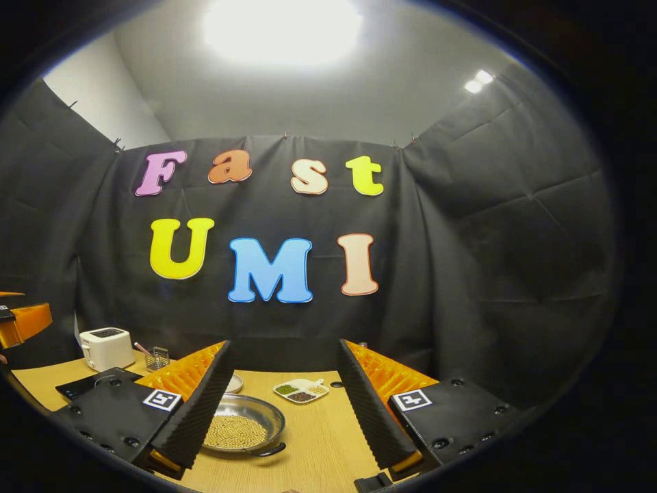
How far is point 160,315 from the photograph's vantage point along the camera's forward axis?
2.421 feet

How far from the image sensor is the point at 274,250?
0.945 meters

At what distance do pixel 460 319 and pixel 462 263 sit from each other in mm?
248

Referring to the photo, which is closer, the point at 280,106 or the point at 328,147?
the point at 328,147

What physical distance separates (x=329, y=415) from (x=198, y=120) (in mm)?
3163

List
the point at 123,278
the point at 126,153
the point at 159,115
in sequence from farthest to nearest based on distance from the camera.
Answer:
the point at 159,115, the point at 126,153, the point at 123,278

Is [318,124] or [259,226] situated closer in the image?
[259,226]

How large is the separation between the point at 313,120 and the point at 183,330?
260.9cm

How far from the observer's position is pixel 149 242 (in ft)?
2.619

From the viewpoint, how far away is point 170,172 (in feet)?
3.028

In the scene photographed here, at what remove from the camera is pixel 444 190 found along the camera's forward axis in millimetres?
918

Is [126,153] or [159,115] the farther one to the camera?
[159,115]

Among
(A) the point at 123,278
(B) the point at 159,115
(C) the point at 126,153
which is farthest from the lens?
(B) the point at 159,115

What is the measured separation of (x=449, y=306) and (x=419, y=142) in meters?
1.060

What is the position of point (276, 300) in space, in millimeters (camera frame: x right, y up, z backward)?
(-217, -264, -889)

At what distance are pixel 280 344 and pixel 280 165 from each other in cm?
100.6

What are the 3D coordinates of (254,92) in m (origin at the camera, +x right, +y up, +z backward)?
(-0.679, 1.894, -1.717)

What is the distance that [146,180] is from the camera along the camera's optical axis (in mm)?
864

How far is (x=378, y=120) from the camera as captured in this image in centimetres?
219.2

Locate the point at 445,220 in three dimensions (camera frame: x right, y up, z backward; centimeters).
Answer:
(55.3, 13.9, -92.5)

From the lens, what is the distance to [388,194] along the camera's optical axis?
3.735 ft

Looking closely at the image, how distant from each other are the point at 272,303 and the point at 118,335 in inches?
26.21

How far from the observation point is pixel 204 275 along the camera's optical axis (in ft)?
2.773
